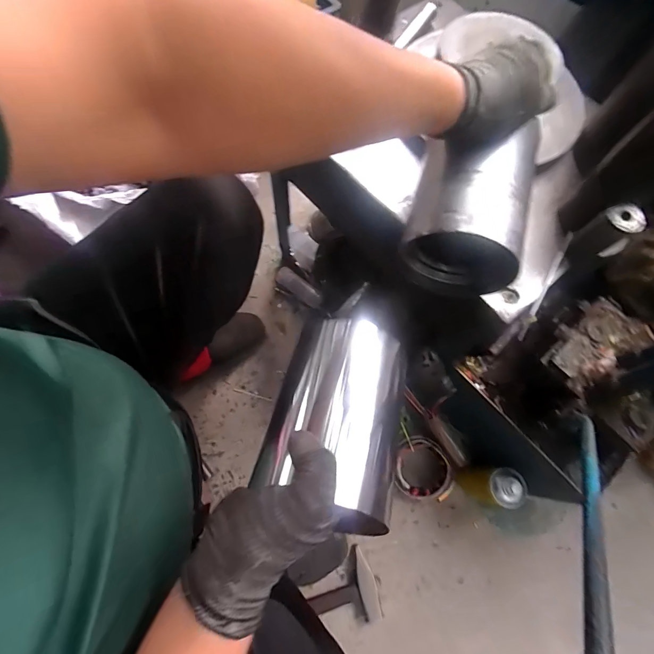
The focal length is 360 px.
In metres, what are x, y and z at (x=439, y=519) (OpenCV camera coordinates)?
(0.232, 0.398, 0.749)

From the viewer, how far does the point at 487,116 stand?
316 millimetres

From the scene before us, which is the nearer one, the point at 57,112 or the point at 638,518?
the point at 57,112

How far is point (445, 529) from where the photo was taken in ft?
2.44

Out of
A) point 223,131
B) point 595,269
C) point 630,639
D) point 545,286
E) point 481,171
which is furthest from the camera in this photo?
point 630,639

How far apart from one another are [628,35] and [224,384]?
0.93 metres

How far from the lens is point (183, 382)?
0.81 meters

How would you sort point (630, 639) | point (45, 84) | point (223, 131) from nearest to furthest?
point (45, 84)
point (223, 131)
point (630, 639)

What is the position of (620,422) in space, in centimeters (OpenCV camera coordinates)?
(38.9, 12.7, 48.0)

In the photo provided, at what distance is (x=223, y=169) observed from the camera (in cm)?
24.9

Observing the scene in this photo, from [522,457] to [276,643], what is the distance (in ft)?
1.80

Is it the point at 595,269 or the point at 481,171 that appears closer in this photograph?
the point at 481,171

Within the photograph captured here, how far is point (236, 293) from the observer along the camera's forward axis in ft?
1.51

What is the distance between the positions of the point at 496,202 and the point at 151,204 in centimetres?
35.5

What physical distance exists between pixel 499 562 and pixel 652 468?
0.40m

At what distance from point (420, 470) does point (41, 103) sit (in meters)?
0.79

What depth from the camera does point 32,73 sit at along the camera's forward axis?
15.3 cm

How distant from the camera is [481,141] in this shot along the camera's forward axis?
34.3cm

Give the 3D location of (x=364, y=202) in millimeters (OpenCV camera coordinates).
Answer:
(76, -252, 735)

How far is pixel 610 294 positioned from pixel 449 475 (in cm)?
43.0

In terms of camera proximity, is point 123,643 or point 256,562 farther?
point 123,643

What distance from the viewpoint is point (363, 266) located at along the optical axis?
82.7cm

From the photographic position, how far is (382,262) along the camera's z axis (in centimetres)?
81.6
